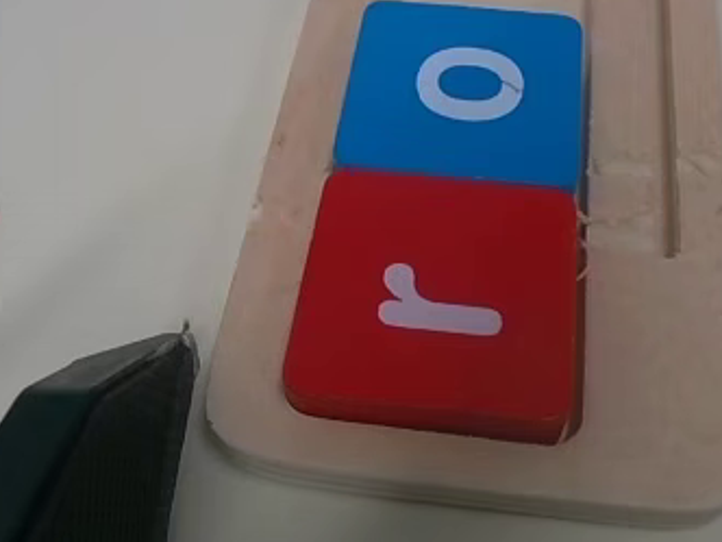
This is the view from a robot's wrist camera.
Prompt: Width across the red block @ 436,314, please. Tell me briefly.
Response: 3.0 cm, roughly.

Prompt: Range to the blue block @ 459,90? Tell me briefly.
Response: Roughly 10.8 cm from the viewpoint.

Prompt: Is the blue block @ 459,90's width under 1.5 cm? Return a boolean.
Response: false

